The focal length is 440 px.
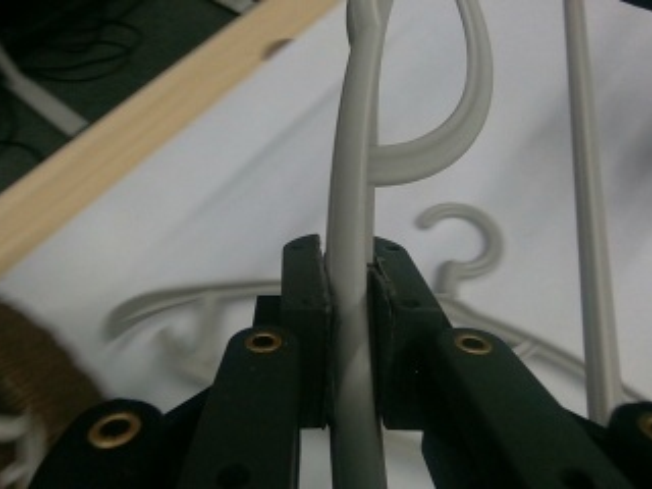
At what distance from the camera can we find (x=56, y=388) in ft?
0.674

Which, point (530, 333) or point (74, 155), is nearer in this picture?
point (530, 333)

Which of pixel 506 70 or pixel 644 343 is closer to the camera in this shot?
pixel 644 343

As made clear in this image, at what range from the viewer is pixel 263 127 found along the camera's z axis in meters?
0.400

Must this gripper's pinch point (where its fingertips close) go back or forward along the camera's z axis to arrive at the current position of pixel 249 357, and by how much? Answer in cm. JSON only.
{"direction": "back", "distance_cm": 4.6}

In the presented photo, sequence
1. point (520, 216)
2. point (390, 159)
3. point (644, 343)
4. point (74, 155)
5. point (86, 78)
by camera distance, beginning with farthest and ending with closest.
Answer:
point (86, 78) → point (74, 155) → point (520, 216) → point (644, 343) → point (390, 159)

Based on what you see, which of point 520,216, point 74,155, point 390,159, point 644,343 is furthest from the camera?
point 74,155

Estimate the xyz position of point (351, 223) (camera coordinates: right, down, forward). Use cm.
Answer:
(0.6, -0.5, 10.2)

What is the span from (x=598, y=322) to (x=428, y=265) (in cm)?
11.7

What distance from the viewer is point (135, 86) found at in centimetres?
141.9

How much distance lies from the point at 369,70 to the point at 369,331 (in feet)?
0.262

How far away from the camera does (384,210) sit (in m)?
0.353

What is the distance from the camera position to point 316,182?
1.209 feet

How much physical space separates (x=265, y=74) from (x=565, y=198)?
0.292 m

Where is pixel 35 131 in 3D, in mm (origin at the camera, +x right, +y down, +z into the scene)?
(-913, -356, 1333)

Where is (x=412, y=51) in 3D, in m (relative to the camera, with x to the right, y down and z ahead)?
(0.086, -0.193, 0.448)

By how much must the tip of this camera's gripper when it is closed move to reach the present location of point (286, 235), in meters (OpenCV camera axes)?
(-0.035, -0.015, 0.230)

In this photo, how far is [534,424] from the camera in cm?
5.5

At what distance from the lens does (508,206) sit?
355 millimetres

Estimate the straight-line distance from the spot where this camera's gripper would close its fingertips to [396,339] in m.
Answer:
0.038

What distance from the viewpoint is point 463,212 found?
0.347 meters

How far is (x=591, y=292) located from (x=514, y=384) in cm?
30.2

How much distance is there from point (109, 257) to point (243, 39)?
297 millimetres

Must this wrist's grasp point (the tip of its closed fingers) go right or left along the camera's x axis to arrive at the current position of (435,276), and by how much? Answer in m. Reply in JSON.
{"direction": "right", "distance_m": 0.075}

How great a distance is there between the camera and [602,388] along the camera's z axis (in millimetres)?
286

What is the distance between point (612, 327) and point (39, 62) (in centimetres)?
182.5

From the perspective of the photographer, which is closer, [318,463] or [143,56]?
[318,463]
